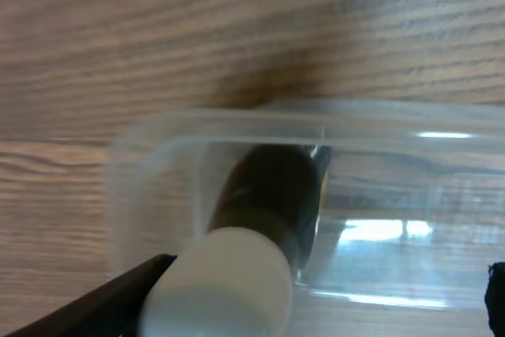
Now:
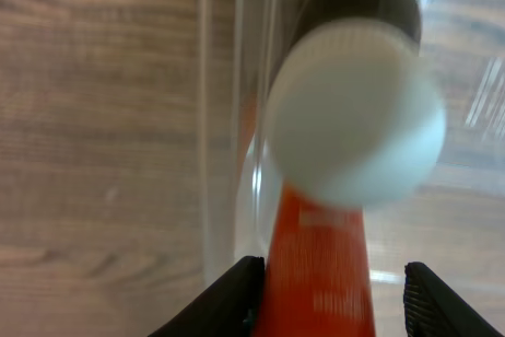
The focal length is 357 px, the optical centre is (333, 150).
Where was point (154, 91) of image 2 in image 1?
[132, 229]
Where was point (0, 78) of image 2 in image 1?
[7, 225]
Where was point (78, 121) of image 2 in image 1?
[68, 258]
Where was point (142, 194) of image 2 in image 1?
hidden
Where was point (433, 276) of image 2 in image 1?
on the gripper
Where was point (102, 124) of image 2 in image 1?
[88, 259]
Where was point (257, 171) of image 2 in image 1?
hidden
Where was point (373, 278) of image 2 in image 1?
out of view
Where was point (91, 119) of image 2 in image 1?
[79, 256]
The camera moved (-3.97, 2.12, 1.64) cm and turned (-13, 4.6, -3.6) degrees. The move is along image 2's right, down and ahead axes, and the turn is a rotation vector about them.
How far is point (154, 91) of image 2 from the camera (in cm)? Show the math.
Match in image 1: (132, 229)
Lens distortion: small
With the camera's turn undone = (132, 229) rotated by (13, -4.6, 3.6) degrees = (95, 135)
Shift in x = 95 - 154 = -59 px
Pixels from centre = 95 - 333 = -238 px
Depth = (focal length * move right - pixels from centre * move ahead) / shift = (357 * (-3.97) - (-238) * 1.64) / (-59) = (-1417.29 - (-390.32)) / (-59) = -1026.97 / (-59) = 17.4 cm
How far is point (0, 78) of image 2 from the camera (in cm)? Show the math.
Match in image 1: (7, 225)
Lens distortion: too large to triangulate
Depth: about 16.7 cm
